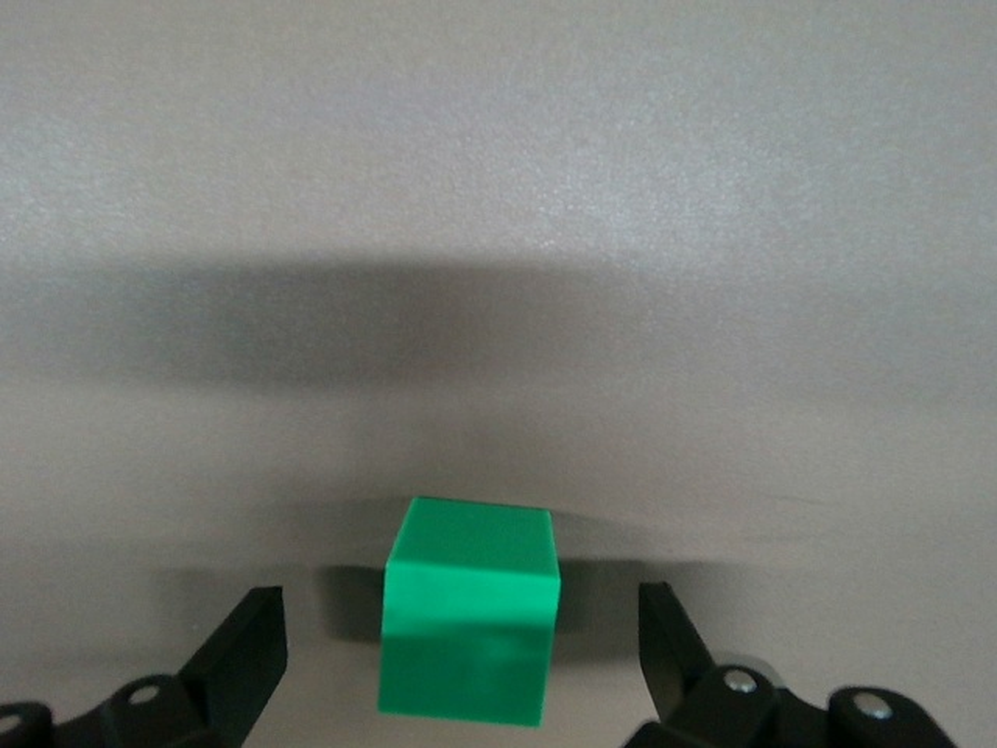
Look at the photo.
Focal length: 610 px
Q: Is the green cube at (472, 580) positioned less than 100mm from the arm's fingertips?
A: yes
